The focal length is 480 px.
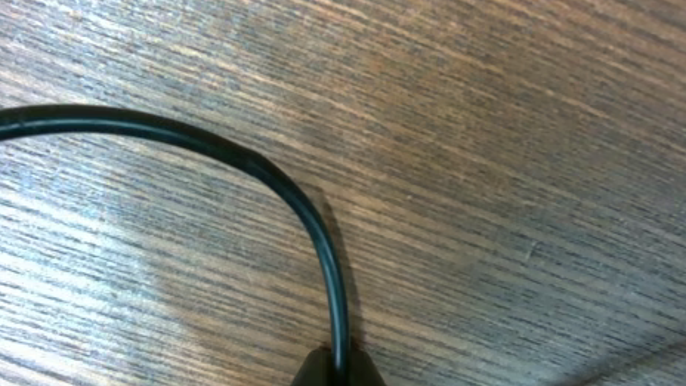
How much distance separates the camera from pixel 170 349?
0.096 metres

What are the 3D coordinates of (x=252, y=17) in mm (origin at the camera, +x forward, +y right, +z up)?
(81, -15, 29)

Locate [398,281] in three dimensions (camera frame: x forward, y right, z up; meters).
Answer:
(0.092, 0.011, -0.017)

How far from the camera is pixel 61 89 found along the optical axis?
0.274ft

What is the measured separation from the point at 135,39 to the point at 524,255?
7.9 cm

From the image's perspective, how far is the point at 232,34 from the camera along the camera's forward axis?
0.267 feet

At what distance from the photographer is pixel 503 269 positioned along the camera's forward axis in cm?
9.1

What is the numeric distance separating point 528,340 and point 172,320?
71mm

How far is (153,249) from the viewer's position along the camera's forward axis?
0.091m

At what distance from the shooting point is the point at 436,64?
0.082 metres

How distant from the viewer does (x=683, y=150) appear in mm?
85

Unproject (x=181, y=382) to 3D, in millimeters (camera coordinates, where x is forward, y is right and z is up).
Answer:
(98, -33, -39)

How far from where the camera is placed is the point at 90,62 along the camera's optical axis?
0.271 feet

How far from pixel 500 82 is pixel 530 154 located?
0.046 ft

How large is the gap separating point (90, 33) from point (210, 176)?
31mm

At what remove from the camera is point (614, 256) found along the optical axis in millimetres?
90

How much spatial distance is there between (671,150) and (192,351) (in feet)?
0.321

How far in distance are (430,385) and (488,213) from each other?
38mm
